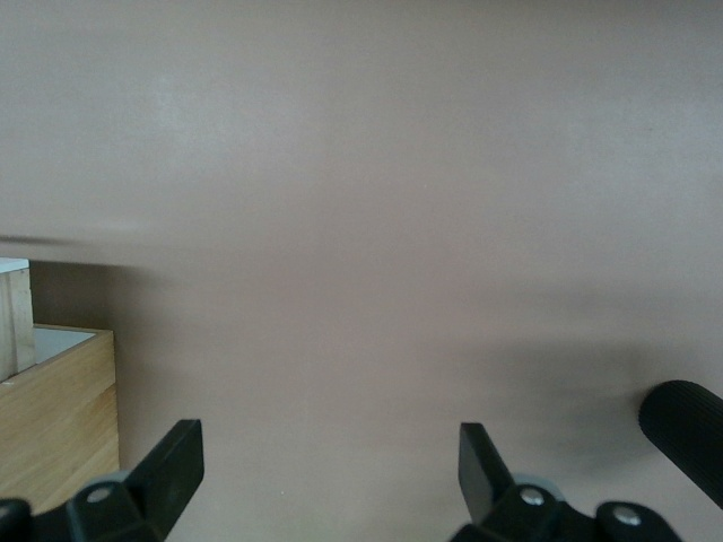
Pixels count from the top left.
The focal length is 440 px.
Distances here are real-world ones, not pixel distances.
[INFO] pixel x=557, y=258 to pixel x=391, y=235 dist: 20.8 cm
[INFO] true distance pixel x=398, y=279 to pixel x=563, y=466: 35.2 cm
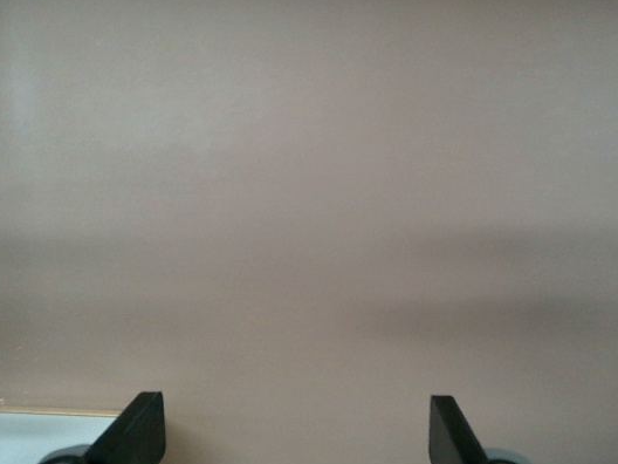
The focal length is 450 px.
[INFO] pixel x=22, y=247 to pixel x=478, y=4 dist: 53.7 cm
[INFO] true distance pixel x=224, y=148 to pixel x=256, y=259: 12.0 cm
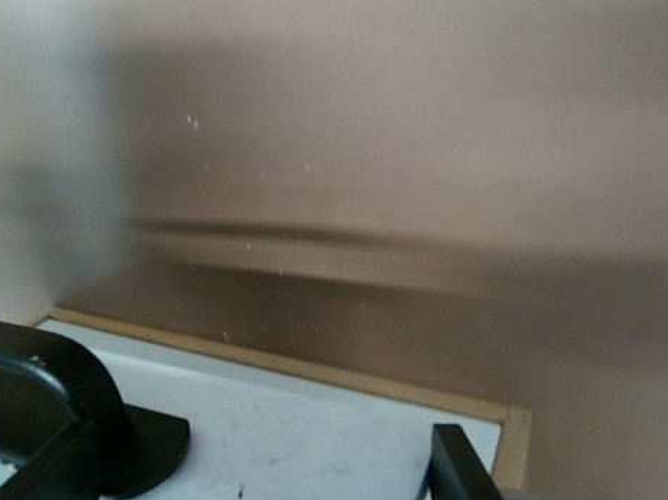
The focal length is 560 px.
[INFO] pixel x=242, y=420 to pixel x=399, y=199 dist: 11.9 cm
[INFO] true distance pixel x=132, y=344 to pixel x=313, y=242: 15.3 cm
